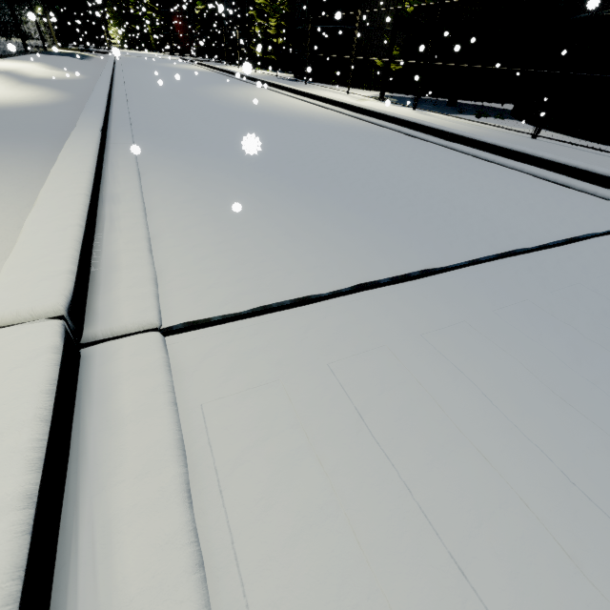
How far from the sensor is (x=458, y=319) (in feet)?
7.11

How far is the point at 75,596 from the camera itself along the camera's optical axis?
2.94 feet

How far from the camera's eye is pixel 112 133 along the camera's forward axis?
5.30 metres

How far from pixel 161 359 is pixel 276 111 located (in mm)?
10161

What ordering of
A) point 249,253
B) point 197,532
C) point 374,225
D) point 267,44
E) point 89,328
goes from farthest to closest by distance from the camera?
point 267,44 > point 374,225 > point 249,253 > point 89,328 > point 197,532

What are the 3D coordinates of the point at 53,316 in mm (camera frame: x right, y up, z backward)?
(-1273, -60, -1546)

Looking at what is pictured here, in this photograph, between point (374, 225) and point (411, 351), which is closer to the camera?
point (411, 351)

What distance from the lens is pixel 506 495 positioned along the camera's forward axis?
49.8 inches

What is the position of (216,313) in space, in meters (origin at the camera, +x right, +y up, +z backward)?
(-0.58, -0.05, -2.01)

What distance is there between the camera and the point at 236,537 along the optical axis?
3.57 ft

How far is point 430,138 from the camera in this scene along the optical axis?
24.7 ft

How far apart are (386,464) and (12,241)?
370cm

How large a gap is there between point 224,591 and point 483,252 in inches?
126

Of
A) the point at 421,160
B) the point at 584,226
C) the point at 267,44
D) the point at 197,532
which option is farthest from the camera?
the point at 267,44

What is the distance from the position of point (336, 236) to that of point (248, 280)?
1.12 metres

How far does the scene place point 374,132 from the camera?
7.98 meters

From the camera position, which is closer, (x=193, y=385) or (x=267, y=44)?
(x=193, y=385)

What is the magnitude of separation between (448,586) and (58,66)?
2601cm

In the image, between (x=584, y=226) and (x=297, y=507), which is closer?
(x=297, y=507)

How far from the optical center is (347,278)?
2.44 metres

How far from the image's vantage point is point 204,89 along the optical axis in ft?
43.6

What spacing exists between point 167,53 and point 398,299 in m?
69.4

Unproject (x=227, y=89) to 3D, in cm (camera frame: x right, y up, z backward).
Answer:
(-358, 995, -1405)
